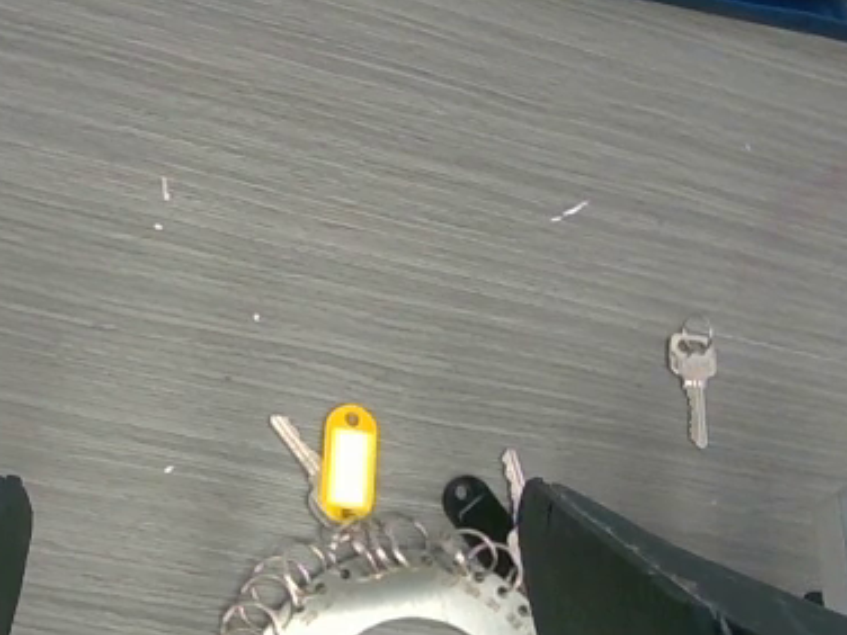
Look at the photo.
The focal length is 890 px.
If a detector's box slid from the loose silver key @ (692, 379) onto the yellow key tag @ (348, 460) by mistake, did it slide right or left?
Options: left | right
left
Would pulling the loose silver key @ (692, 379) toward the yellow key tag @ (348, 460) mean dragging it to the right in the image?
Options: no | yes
no
